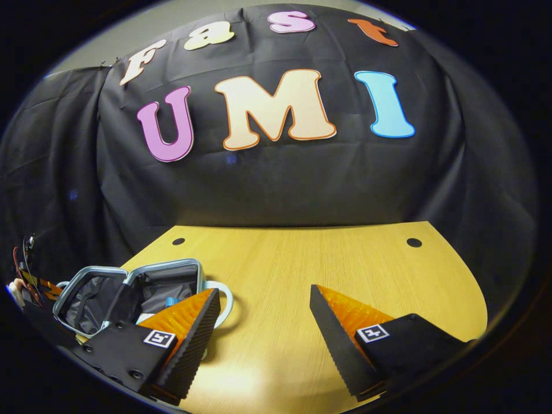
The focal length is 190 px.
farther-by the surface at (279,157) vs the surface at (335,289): 19.1 cm
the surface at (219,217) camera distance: 67.7 cm
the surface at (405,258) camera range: 41.4 cm
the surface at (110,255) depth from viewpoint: 65.7 cm
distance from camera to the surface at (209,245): 59.5 cm
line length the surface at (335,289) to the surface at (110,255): 106.8 cm
